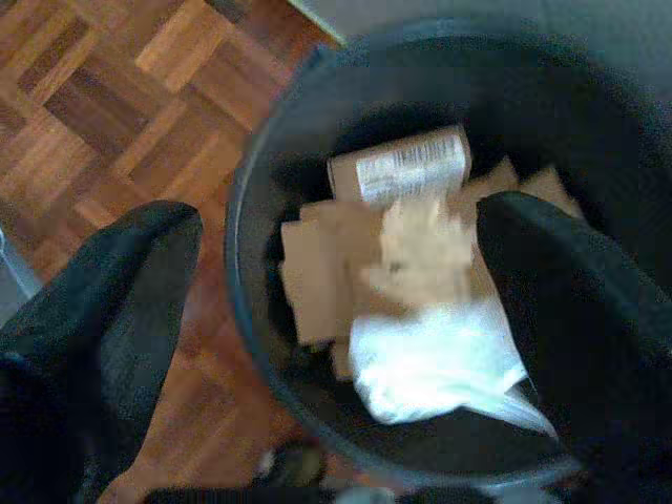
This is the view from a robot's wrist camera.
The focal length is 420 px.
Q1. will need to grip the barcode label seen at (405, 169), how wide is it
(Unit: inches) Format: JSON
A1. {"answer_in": 1.6}

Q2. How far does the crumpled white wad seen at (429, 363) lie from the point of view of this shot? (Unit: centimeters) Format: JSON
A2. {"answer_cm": 29.6}

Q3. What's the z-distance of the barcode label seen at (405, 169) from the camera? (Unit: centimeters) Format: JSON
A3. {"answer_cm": 35.0}

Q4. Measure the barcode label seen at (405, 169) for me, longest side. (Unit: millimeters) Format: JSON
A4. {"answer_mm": 90}

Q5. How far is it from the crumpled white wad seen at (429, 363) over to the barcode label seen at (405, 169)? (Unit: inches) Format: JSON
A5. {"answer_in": 6.2}

